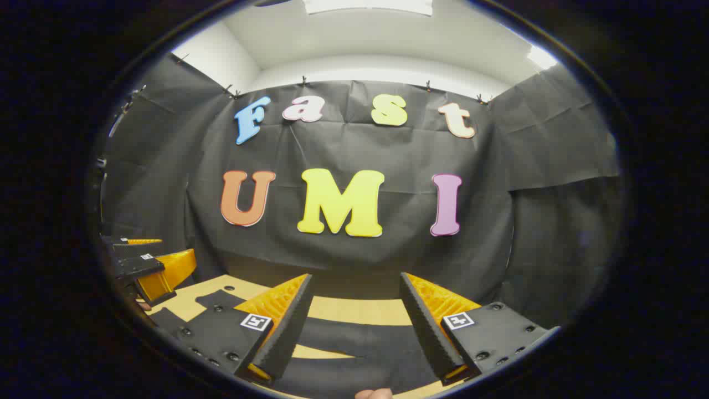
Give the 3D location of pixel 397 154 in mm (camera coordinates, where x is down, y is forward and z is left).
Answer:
(-259, 783, -197)

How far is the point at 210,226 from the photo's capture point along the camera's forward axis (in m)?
0.708

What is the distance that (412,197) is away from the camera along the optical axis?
729mm

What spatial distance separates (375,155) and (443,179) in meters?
0.341

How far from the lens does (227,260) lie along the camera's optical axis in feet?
2.301

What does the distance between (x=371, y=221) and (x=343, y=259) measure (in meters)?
0.213

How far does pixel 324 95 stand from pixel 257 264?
1086 millimetres

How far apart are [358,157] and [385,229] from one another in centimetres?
37.9

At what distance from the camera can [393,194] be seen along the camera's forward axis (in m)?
0.734

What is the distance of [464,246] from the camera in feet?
2.379

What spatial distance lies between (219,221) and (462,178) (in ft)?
4.106

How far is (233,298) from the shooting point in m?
0.516

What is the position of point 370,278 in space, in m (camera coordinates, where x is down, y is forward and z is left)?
(0.366, 0.704, -0.065)

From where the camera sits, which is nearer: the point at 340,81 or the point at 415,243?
the point at 415,243

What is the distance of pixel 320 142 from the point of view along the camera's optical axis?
782mm

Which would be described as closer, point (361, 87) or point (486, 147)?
point (486, 147)

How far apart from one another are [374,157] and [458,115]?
648mm

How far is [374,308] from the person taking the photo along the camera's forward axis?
61.5cm

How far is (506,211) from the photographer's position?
69.8 centimetres

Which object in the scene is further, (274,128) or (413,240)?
(274,128)

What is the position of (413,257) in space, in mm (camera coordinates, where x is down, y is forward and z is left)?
(262, 704, -249)
